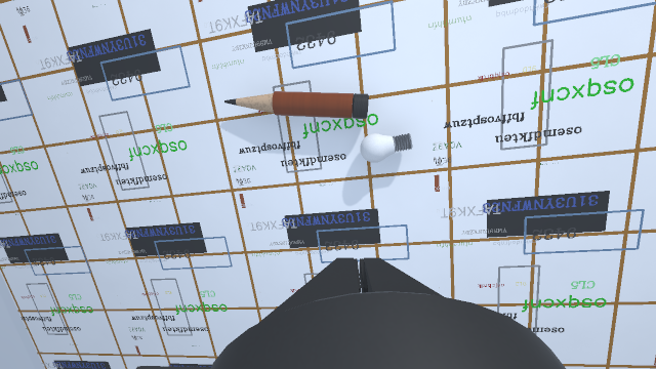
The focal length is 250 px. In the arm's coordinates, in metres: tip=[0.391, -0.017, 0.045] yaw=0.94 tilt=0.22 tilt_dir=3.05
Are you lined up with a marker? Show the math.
Marker: pixel (309, 104)
Going straight down, the gripper lands at: (360, 200)
Error right in the picture ≈ -0.036 m
Error up in the picture ≈ 0.074 m
Picture right, in the arm's axes = (cos(yaw), sin(yaw)) = (cos(0.94), sin(0.94)) = (0.590, 0.808)
Picture up, in the arm's axes = (-sin(yaw), cos(yaw)) = (-0.808, 0.590)
Move = error right × picture right + error up × picture up = -0.036 × (0.590, 0.808) + 0.074 × (-0.808, 0.590) = (-0.081, 0.015) m
Target = tip + move = (0.391, -0.017) + (-0.081, 0.015) = (0.310, -0.002) m
Length of the move = √((-0.081)² + 0.015²) = 0.082 m
Lined up (within 0.02 m)? 0.082 ≥ 0.02, so no
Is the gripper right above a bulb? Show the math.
Bulb: pixel (383, 146)
Going straight down, the gripper lands at: (360, 200)
Error right in the picture ≈ 0.016 m
Error up in the picture ≈ 0.045 m
Picture right, in the arm's axes = (cos(yaw), sin(yaw)) = (cos(0.94), sin(0.94)) = (0.590, 0.808)
Picture up, in the arm's axes = (-sin(yaw), cos(yaw)) = (-0.808, 0.590)
Move = error right × picture right + error up × picture up = 0.016 × (0.590, 0.808) + 0.045 × (-0.808, 0.590) = (-0.027, 0.039) m
Target = tip + move = (0.391, -0.017) + (-0.027, 0.039) = (0.364, 0.022) m
Length of the move = √((-0.027)² + 0.039²) = 0.047 m
Lined up (within 0.02 m)? 0.047 ≥ 0.02, so no
